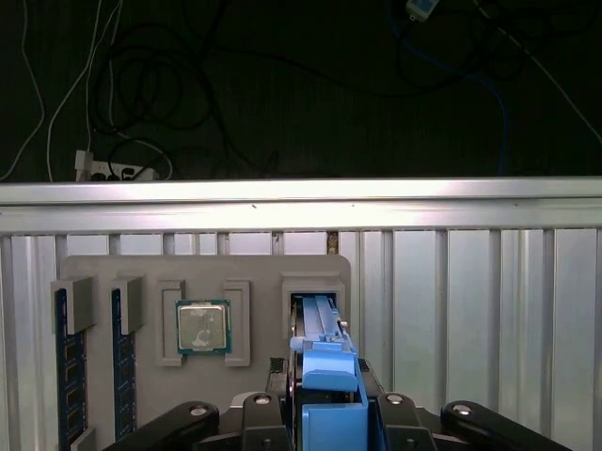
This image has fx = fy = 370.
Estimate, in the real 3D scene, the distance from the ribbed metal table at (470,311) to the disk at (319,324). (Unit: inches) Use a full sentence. Going straight from the ribbed metal table at (470,311) to the disk at (319,324) covers 6 in.
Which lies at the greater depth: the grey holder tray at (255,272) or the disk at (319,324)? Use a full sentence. Of the grey holder tray at (255,272) and the disk at (319,324), the more remote from the camera is the grey holder tray.
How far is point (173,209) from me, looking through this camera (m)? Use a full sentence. Point (173,209) appears at a camera distance of 0.27 m.
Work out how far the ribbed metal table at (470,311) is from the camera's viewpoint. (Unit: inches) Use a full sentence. From the lens, the ribbed metal table at (470,311) is about 11 in away.
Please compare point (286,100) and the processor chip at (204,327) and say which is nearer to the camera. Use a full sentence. Point (286,100) and the processor chip at (204,327) differ in depth, and the closer of them is the processor chip at (204,327).
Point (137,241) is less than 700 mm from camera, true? yep
